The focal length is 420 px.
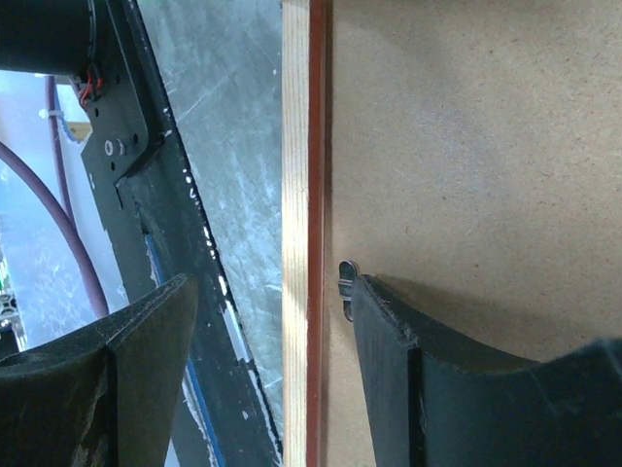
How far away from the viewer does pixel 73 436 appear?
6.4 centimetres

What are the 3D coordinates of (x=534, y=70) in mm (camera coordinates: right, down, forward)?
(56, -41, 107)

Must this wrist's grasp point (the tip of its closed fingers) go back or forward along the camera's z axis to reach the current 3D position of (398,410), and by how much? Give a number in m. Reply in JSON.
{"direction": "back", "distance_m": 0.061}

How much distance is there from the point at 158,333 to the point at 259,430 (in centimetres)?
14.8

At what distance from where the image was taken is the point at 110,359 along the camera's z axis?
77 millimetres

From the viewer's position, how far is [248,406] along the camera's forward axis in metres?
0.231

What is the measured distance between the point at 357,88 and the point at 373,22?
0.021 metres

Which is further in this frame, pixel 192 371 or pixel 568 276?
pixel 192 371

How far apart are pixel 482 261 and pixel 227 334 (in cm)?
15.4

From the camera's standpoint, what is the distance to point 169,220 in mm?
254

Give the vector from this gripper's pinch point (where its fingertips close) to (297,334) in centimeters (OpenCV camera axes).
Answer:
(0.7, 2.4, 2.9)

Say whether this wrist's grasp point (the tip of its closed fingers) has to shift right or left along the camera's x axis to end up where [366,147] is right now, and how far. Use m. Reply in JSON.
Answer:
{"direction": "right", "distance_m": 0.032}

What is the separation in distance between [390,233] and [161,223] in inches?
6.60

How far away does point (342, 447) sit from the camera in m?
0.181

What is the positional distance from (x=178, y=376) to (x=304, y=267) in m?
0.065

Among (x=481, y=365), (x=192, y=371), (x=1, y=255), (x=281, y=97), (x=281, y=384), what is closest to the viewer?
(x=481, y=365)

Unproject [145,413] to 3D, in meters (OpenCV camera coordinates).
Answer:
(-0.038, 0.041, 0.095)

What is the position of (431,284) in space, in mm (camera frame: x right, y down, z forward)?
(38, 16, 136)

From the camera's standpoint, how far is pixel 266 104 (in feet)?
0.614

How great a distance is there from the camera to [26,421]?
5.2cm

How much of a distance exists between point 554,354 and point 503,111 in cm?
6.6

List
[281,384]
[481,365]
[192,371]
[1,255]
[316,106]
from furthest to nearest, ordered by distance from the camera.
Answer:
[1,255], [192,371], [281,384], [316,106], [481,365]

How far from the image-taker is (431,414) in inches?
2.70

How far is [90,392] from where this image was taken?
6.9 centimetres

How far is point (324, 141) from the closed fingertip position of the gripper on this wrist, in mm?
55

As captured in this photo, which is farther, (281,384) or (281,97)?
(281,384)

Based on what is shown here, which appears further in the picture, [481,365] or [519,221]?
[519,221]
